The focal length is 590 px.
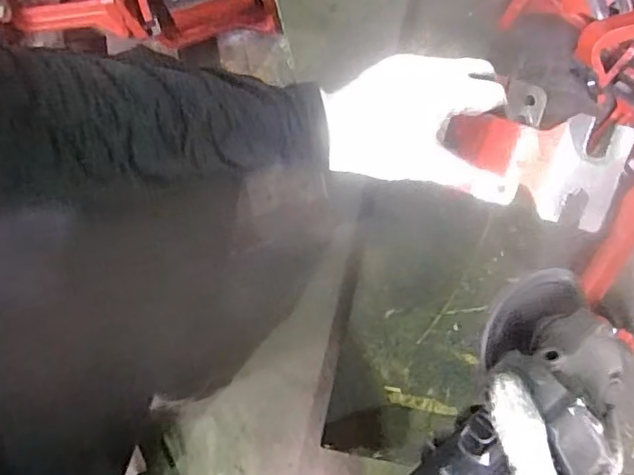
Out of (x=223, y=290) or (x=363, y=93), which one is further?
(x=223, y=290)

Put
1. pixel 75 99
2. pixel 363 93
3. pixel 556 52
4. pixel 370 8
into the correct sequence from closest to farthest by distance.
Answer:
pixel 75 99
pixel 363 93
pixel 556 52
pixel 370 8

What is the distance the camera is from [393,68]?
41.6cm

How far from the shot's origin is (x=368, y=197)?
840 millimetres

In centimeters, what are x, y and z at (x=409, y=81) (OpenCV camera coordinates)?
(6.6, -11.1, 41.2)

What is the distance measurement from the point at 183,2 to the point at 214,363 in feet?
1.53

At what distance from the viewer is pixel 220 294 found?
83.6 cm

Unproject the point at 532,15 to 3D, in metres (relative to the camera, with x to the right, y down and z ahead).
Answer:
(0.301, -0.311, 0.788)

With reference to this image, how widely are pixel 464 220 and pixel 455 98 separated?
0.33 m

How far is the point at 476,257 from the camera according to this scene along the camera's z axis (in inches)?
26.86

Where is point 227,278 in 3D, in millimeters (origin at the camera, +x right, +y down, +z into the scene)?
(-120, 56, 842)

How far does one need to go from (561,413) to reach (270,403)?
0.53m

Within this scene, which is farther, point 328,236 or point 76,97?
point 328,236

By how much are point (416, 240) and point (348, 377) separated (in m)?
0.18

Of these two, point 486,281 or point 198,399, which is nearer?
point 486,281

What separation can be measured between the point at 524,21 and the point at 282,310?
53.0 cm

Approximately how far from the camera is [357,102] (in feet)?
1.39

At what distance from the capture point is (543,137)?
35.2 cm

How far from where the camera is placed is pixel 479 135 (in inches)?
15.07

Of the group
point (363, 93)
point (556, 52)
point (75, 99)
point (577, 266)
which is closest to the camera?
point (75, 99)

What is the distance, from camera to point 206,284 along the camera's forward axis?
2.751 feet

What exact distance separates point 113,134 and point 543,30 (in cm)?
63.8

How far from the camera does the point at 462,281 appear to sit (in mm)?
676
